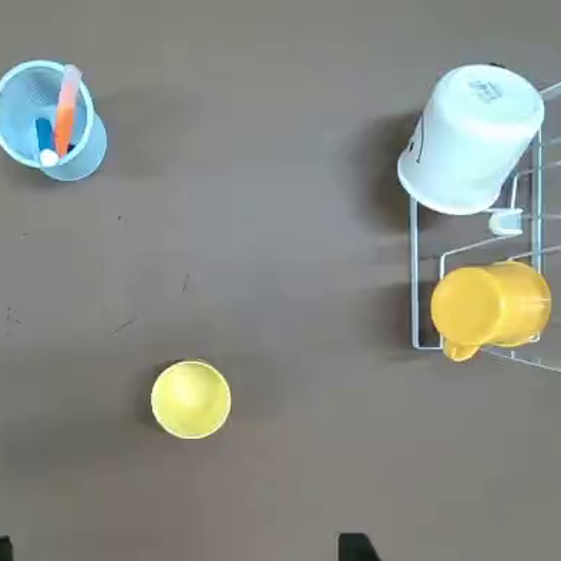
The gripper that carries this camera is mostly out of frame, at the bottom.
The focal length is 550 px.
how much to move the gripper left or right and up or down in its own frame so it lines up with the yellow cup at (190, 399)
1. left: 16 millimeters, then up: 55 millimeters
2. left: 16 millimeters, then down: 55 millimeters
2
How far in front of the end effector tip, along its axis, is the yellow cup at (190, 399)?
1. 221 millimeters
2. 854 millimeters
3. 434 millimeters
3
